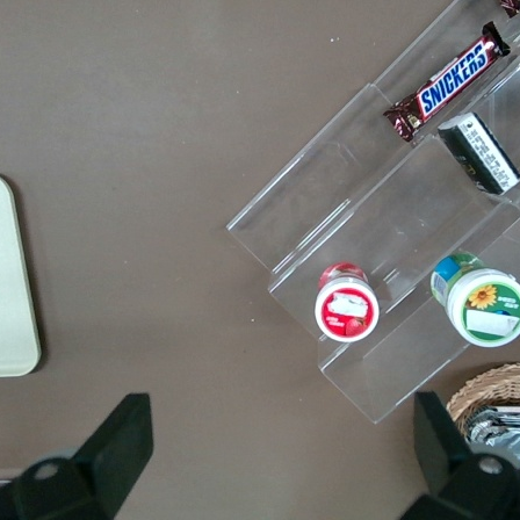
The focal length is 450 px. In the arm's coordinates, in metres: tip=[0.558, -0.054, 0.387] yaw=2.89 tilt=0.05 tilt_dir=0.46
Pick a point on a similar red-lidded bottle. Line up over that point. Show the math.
Similar red-lidded bottle: pixel (346, 308)
Going straight down, the gripper lands at: (317, 244)
Error right in the picture ~ 0.028 m
Error up in the picture ~ -0.040 m
Picture right, in the arm's axes = (cos(yaw), sin(yaw)) = (cos(2.89), sin(2.89)) = (-0.969, 0.249)
Picture up, in the arm's axes = (-sin(yaw), cos(yaw)) = (-0.249, -0.969)
Move = error right * picture right + error up * picture up = 0.028 * (-0.969, 0.249) + (-0.040) * (-0.249, -0.969) = (-0.017, 0.046) m
Goal = tip + move = (0.558, -0.054) + (-0.017, 0.046) = (0.541, -0.008) m
Length of the move = sqrt((-0.017)**2 + 0.046**2) = 0.049 m
Lined up already (within 0.02 m)? 0.049 >= 0.02, so no
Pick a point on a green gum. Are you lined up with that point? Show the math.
Green gum: pixel (479, 302)
Going straight down, the gripper lands at: (317, 244)
Error right in the picture ~ 0.120 m
Error up in the picture ~ -0.018 m
Picture right, in the arm's axes = (cos(yaw), sin(yaw)) = (cos(2.89), sin(2.89)) = (-0.969, 0.249)
Picture up, in the arm's axes = (-sin(yaw), cos(yaw)) = (-0.249, -0.969)
Move = error right * picture right + error up * picture up = 0.120 * (-0.969, 0.249) + (-0.018) * (-0.249, -0.969) = (-0.112, 0.047) m
Goal = tip + move = (0.558, -0.054) + (-0.112, 0.047) = (0.446, -0.007) m
Length of the move = sqrt((-0.112)**2 + 0.047**2) = 0.121 m
Lined up (within 0.02 m)? 0.121 >= 0.02, so no
